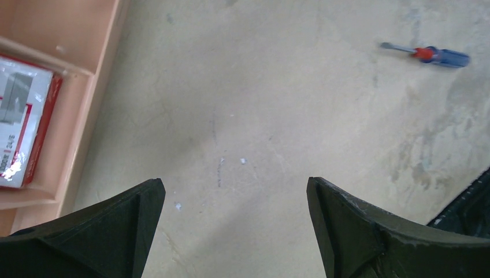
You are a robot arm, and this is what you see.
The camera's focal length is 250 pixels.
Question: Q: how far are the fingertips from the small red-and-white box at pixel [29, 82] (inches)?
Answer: I estimate 5.0in.

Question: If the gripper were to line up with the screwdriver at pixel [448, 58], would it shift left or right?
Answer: Looks like right.

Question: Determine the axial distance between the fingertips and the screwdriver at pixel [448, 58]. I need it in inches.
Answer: It's 8.2in.

